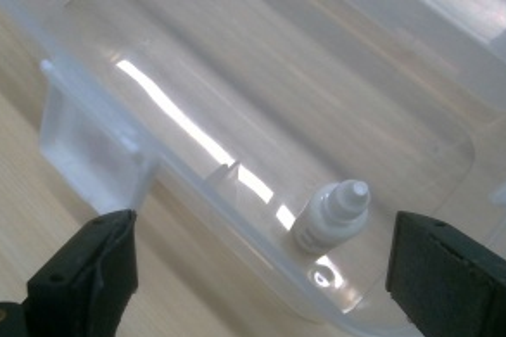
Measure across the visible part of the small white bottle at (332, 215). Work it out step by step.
True size ≈ 2.8 cm
Edge pixels: (318, 190), (347, 239)
Size in the image = sqrt((347 - 318)^2 + (239 - 190)^2) = 57 px
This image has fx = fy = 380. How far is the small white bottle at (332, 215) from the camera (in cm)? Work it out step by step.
Distance from the camera = focal length * true size / size in the image = 380 * 2.8 / 57 = 18.7 cm
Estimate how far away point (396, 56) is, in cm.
27.7
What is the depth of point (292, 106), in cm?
26.7
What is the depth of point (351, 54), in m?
0.278
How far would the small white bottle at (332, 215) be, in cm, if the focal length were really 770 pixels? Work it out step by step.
Distance from the camera = focal length * true size / size in the image = 770 * 2.8 / 57 = 37.8 cm
